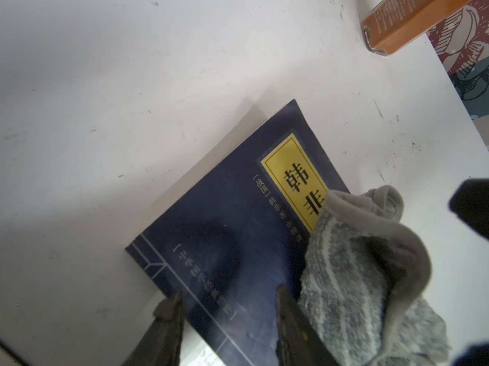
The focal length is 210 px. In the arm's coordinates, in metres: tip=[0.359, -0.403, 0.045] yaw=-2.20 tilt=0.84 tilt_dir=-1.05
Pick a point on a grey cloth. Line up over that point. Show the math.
Grey cloth: pixel (359, 268)
Spot straight below the gripper: (213, 287)
Offset right in the picture ~ 0.058 m
Offset up in the picture ~ 0.010 m
Picture right, in the arm's axes = (cos(yaw), sin(yaw)) = (cos(-2.20), sin(-2.20)) = (-0.589, -0.808)
Picture up, in the arm's axes = (-sin(yaw), cos(yaw)) = (0.808, -0.589)
Move = offset right * picture right + offset up * picture up = 0.058 * (-0.589, -0.808) + 0.010 * (0.808, -0.589) = (-0.026, -0.053) m
Target = tip + move = (0.359, -0.403) + (-0.026, -0.053) = (0.333, -0.456) m
Distance to move = sqrt((-0.026)**2 + (-0.053)**2) = 0.059 m
Already lined up (within 0.02 m)? 0.059 >= 0.02, so no
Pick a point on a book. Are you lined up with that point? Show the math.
Book: pixel (221, 227)
Spot straight below the gripper: (213, 287)
Offset right in the picture ~ 0.003 m
Offset up in the picture ~ 0.030 m
Picture right, in the arm's axes = (cos(yaw), sin(yaw)) = (cos(-2.20), sin(-2.20)) = (-0.589, -0.808)
Picture up, in the arm's axes = (-sin(yaw), cos(yaw)) = (0.808, -0.589)
Move = offset right * picture right + offset up * picture up = 0.003 * (-0.589, -0.808) + 0.030 * (0.808, -0.589) = (0.022, -0.020) m
Target = tip + move = (0.359, -0.403) + (0.022, -0.020) = (0.381, -0.423) m
Distance to move = sqrt(0.022**2 + (-0.020)**2) = 0.030 m
Lined up (within 0.02 m)? 0.030 >= 0.02, so no
